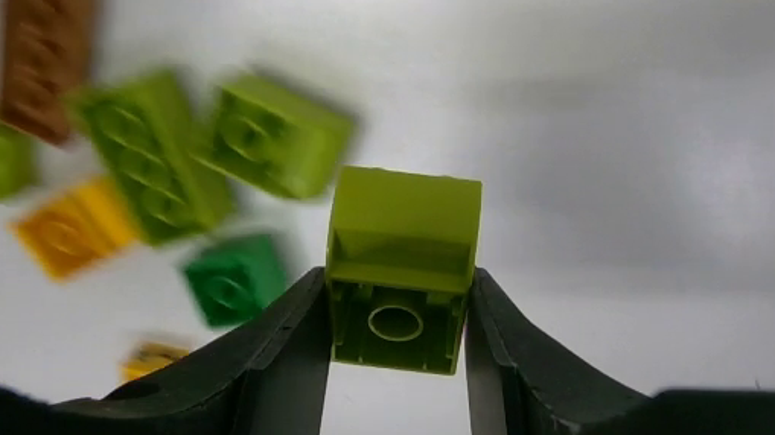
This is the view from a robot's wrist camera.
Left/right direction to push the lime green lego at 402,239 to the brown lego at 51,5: left.
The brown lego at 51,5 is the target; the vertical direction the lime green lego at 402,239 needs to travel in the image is up.
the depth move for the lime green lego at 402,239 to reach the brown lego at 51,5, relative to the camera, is farther
